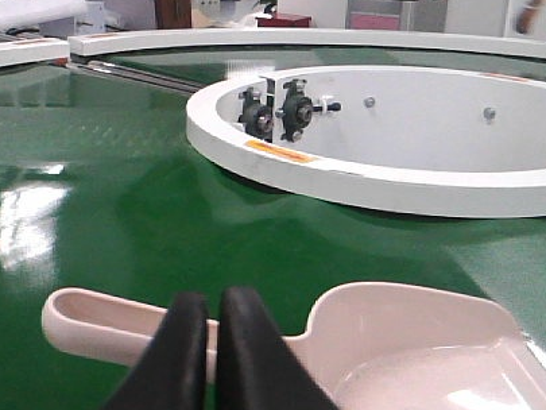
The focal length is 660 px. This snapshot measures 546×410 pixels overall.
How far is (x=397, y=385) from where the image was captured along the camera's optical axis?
400mm

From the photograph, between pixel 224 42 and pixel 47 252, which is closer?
pixel 47 252

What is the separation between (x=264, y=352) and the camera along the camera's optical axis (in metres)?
0.100

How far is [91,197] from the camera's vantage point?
644 millimetres

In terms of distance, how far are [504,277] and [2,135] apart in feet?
1.989

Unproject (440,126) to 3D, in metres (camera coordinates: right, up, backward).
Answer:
(0.282, 0.135, -1.162)

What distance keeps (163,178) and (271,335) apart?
1.991ft

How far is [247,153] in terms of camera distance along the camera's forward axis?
0.695 meters

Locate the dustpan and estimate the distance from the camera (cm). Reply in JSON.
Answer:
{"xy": [449, 398], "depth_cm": 39.6}

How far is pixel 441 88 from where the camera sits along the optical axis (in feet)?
3.800

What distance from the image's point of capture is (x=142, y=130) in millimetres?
871

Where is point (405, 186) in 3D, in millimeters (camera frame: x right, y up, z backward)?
(121, 17, -633)

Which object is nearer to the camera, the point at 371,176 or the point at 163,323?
the point at 163,323

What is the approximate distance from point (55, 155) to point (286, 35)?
3.354 ft

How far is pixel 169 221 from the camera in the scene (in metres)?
0.605

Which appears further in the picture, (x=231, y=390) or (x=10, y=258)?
(x=10, y=258)

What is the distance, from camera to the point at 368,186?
0.640 metres

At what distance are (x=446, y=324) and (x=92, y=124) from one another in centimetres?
59.5
